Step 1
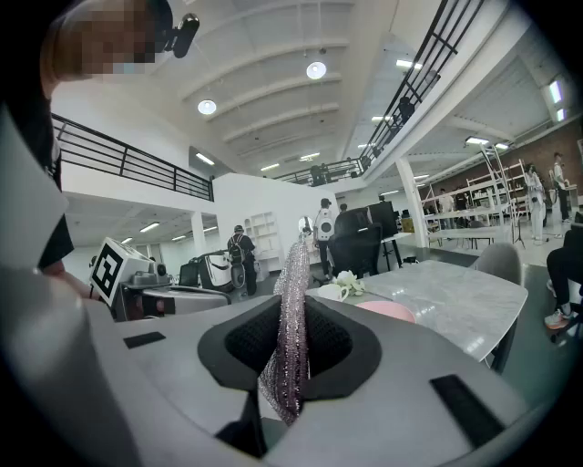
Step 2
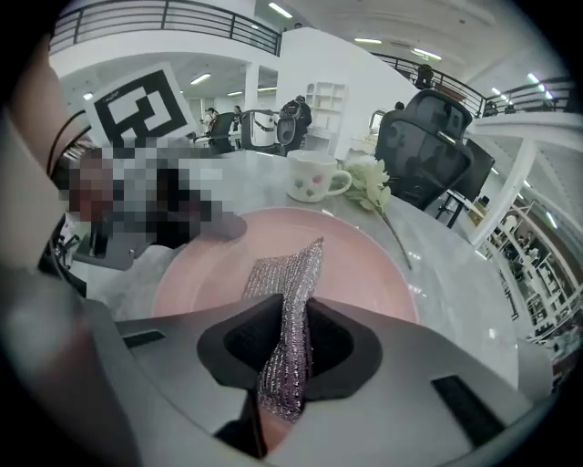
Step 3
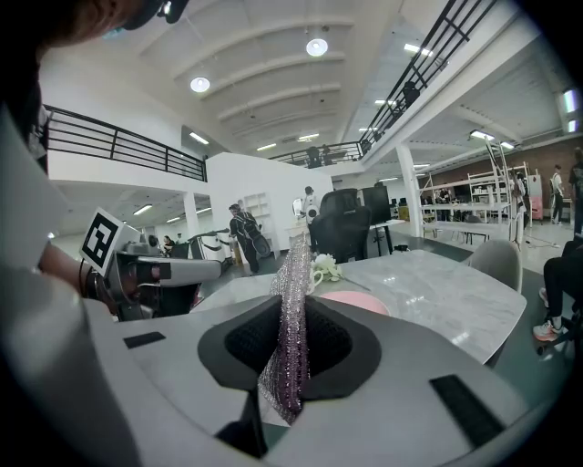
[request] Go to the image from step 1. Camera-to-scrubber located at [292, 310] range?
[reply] 0.3 feet or so.
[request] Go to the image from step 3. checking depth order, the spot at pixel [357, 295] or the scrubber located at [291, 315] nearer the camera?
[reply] The closer one is the scrubber located at [291, 315].
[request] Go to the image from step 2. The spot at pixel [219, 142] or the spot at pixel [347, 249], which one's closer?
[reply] The spot at pixel [347, 249].
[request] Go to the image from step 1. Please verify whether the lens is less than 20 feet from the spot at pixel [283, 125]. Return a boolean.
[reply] True
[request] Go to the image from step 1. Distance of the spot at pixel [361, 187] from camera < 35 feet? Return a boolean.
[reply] True
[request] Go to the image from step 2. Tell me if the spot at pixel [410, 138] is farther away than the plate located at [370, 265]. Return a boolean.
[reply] True
